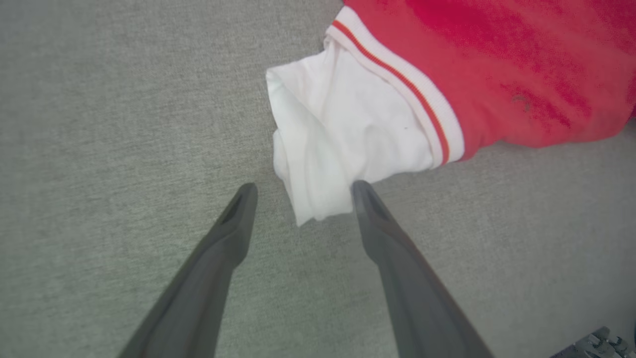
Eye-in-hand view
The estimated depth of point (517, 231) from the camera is 14.7 centimetres.
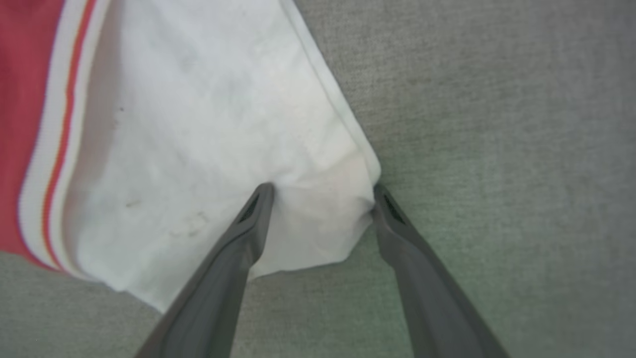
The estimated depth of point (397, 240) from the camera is 7.9 centimetres.
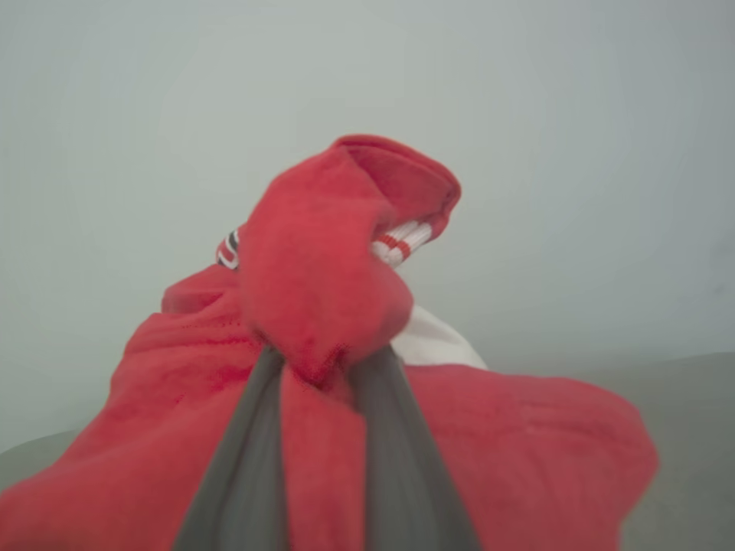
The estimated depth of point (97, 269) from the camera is 49.2 centimetres.
